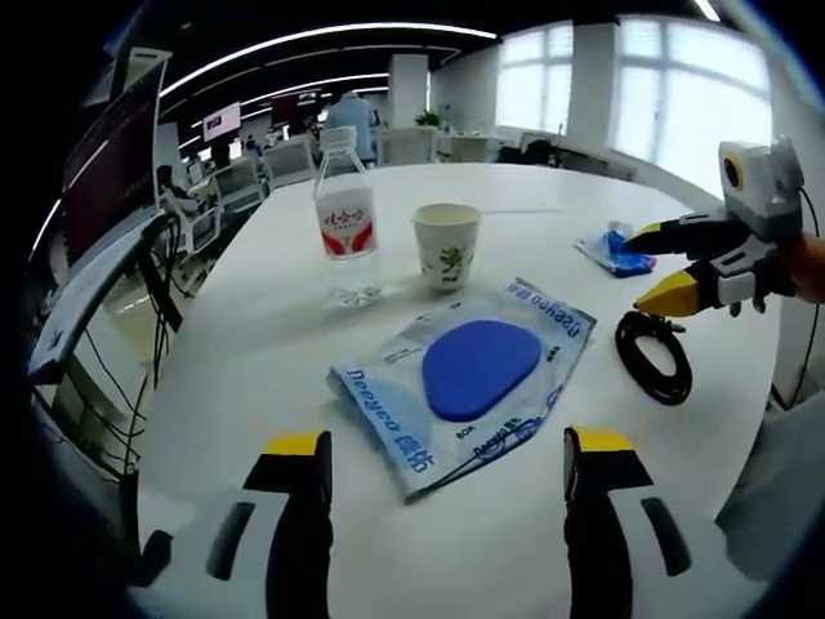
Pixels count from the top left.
required jaw opening for the paper cup at (x=445, y=226): 57mm
camera-to-blue lid at (x=480, y=360) distance: 213mm
the paper cup at (x=445, y=226) → the blue lid at (x=480, y=360) length: 124mm
measured depth of the paper cup at (x=445, y=226): 241mm
